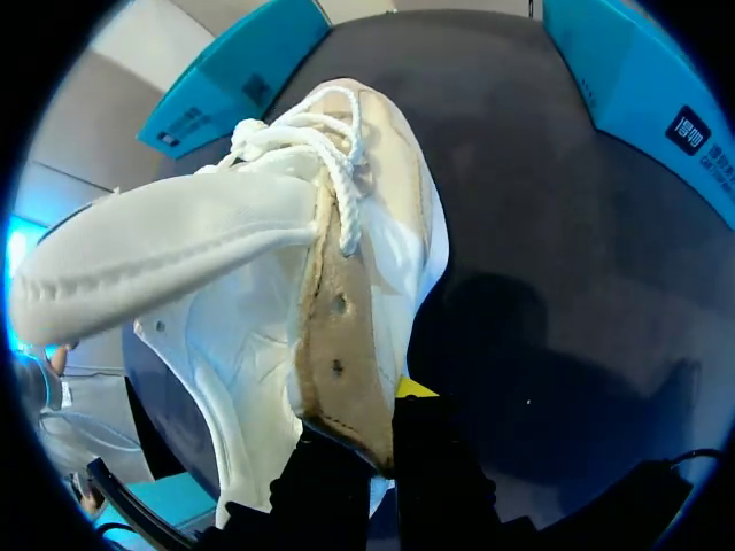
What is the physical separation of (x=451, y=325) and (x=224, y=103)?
1.249ft

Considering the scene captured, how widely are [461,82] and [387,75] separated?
0.086 m

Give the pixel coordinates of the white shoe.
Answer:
(287, 300)

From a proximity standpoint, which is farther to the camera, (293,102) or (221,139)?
(221,139)

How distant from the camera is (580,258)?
0.428 feet

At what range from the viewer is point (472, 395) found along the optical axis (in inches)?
5.63

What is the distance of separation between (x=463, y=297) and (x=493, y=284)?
22 millimetres

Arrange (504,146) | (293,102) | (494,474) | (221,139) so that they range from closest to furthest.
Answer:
(494,474)
(504,146)
(293,102)
(221,139)

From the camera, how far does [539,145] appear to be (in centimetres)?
14.7

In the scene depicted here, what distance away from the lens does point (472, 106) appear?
0.169m

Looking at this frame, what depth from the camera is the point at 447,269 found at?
6.29 inches

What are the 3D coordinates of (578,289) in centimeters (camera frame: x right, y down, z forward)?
(13.6, 0.5, 12.9)

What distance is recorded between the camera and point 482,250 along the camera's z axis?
15.4 cm

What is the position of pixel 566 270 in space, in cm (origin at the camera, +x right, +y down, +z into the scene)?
(12.8, -0.8, 13.3)

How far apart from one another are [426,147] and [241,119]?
281 mm

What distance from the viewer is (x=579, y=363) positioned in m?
0.121

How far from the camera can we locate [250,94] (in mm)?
218

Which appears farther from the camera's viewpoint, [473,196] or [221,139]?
[221,139]
